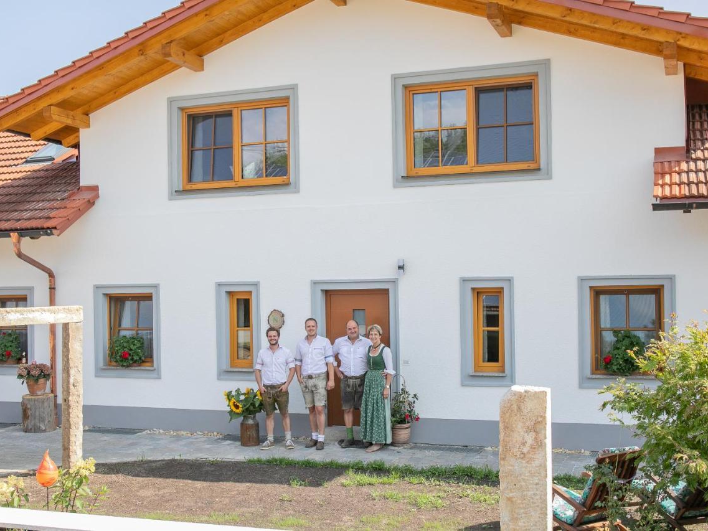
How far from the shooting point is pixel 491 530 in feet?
23.3

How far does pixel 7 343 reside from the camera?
13.1m

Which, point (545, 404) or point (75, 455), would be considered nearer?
point (545, 404)

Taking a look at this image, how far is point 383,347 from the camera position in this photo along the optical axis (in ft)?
33.9

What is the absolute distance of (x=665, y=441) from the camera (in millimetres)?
5802

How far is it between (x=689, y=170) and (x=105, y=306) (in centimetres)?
814

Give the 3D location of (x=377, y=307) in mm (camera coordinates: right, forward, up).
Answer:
(303, 11109, -557)

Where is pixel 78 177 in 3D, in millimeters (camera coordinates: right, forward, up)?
(-4259, 13075, 1359)

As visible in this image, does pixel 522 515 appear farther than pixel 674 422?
No

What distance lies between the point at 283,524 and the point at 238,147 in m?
5.93

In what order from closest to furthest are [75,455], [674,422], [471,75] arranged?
1. [674,422]
2. [75,455]
3. [471,75]

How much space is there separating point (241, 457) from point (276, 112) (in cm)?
465

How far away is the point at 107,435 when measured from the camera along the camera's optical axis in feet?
38.9

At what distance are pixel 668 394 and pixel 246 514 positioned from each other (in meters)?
3.92

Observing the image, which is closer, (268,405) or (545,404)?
(545,404)

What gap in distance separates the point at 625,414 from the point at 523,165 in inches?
126

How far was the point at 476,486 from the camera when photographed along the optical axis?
8545 mm

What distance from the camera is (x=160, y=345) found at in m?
12.0

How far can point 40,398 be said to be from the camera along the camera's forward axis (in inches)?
482

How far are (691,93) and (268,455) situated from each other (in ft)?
22.8

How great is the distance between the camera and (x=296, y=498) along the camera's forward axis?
8.26m

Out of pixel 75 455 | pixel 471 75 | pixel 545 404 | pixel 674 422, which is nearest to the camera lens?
pixel 545 404

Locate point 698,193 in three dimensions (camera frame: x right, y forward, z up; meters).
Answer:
(3.64, 8.93, 0.76)
